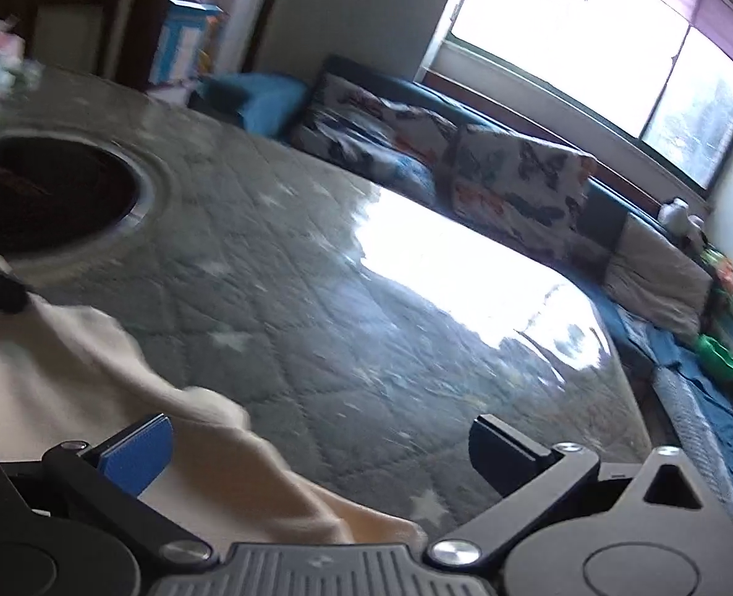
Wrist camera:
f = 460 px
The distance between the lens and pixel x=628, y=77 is 2.25 m.
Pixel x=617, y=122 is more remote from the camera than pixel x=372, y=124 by 0.64 m.
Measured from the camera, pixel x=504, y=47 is 2.38 m away.
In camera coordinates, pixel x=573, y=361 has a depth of 0.41 m.
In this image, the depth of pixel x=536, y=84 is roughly 2.37 m.
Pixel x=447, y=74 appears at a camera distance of 2.40 m.
